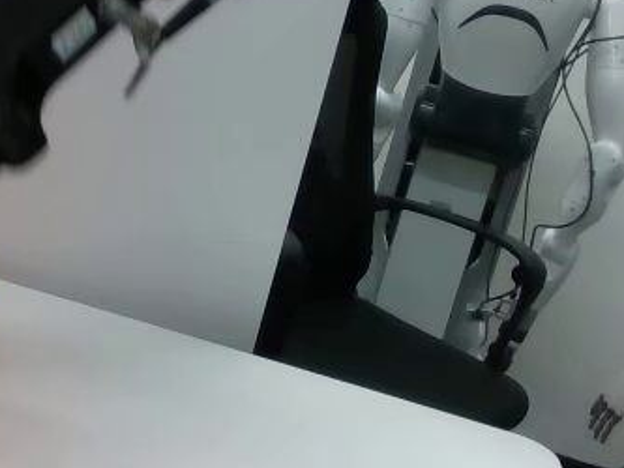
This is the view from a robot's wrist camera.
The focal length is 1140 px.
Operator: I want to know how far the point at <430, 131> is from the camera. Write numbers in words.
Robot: two hundred fifty-six centimetres
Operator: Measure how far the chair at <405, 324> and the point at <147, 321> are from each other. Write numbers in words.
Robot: one hundred thirty-three centimetres
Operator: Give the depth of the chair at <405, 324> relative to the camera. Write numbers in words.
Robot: two hundred twenty centimetres
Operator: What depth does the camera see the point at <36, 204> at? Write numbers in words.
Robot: eighty-nine centimetres
